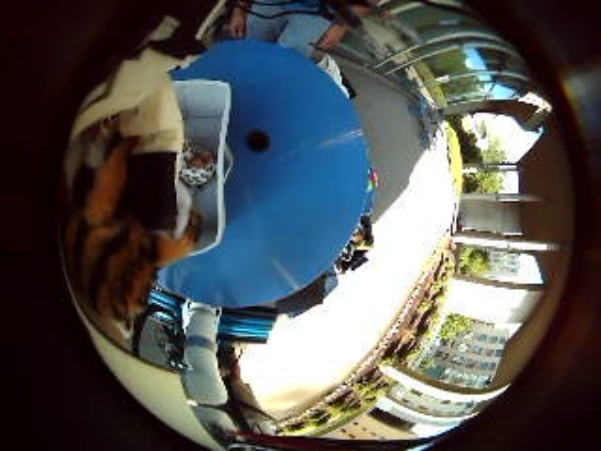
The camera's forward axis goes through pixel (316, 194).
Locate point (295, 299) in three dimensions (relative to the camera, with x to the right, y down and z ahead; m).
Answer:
(-0.118, 0.566, 0.775)

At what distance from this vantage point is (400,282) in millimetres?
2781

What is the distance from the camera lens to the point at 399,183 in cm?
240.2

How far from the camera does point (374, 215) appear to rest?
1954mm

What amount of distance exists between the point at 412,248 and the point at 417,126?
3637mm

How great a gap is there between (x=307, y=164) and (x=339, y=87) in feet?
1.530

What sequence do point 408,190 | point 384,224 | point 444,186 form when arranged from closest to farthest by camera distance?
point 384,224 → point 408,190 → point 444,186

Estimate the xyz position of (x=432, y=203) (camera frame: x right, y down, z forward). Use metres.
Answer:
(4.011, -0.124, 3.939)

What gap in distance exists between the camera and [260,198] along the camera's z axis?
0.407 m

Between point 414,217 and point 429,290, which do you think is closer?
point 414,217

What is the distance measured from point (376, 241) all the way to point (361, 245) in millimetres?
869

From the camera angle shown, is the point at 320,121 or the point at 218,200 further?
the point at 320,121

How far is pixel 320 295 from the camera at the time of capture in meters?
0.876

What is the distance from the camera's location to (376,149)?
198.6 centimetres

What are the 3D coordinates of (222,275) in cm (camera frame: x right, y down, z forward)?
(-27.3, 19.9, 34.6)

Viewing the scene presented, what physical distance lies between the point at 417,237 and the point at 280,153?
13.370 ft

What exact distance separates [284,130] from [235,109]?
0.173m

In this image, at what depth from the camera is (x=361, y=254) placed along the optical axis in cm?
137.0

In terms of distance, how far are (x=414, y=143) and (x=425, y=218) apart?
2.155m

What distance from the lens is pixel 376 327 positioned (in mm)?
2352

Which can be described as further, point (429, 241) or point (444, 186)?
point (444, 186)

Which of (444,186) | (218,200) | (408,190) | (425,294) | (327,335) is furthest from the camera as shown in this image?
(444,186)

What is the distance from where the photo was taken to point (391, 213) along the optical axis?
228.3 cm
